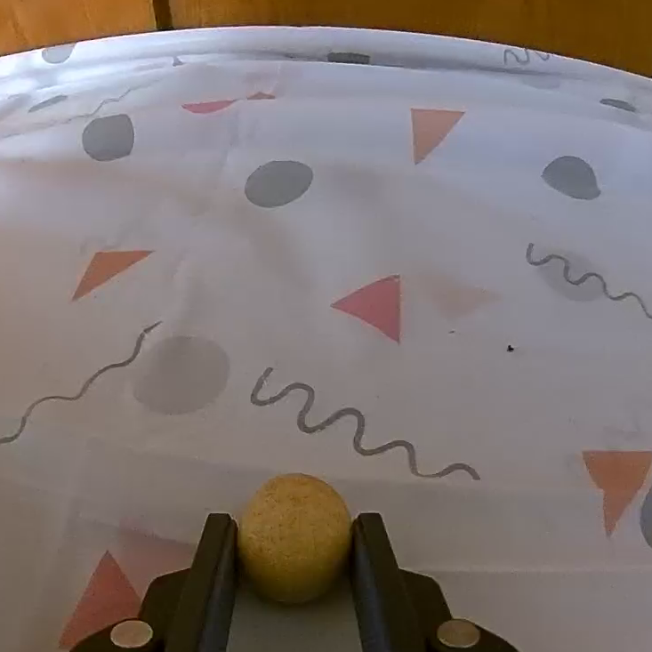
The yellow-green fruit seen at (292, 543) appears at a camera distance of 11 cm.
